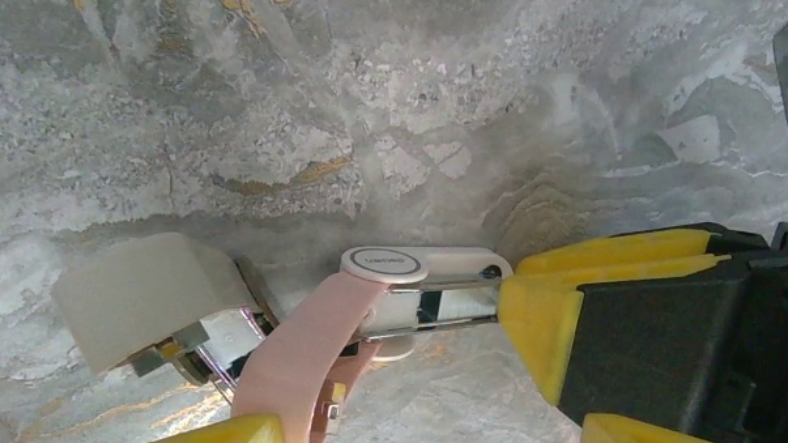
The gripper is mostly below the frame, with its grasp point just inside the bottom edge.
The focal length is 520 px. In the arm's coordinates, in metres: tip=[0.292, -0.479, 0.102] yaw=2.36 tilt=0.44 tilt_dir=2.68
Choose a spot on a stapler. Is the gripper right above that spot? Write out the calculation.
Stapler: pixel (418, 268)
Where the gripper would land: (326, 288)
Offset right in the image ≈ 0.023 m
Offset up in the image ≈ 0.010 m
Image right, in the arm's axes = (cos(yaw), sin(yaw)) = (cos(2.36), sin(2.36)) = (-0.710, 0.704)
Image up, in the arm's axes = (-sin(yaw), cos(yaw)) = (-0.704, -0.710)
Move = offset right × image right + offset up × image up = 0.023 × (-0.710, 0.704) + 0.010 × (-0.704, -0.710) = (-0.023, 0.009) m
Target = tip + move = (0.292, -0.479) + (-0.023, 0.009) = (0.269, -0.470) m
Length of the move = √((-0.023)² + 0.009²) = 0.025 m
Lined up (within 0.02 m)? 0.025 ≥ 0.02, so no
